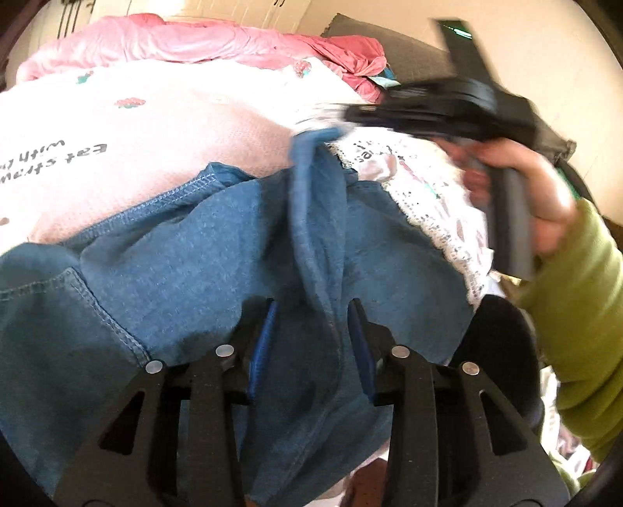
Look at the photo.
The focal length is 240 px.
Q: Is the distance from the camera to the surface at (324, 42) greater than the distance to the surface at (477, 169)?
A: Yes
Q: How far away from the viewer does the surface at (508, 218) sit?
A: 13.3cm
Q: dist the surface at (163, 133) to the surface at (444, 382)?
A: 30.8cm
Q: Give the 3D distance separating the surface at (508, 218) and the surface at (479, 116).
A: 7.7cm
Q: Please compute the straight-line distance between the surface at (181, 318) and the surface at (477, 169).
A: 21.1cm
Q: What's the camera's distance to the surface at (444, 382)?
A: 6.1cm
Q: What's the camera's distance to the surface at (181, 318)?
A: 9.0cm
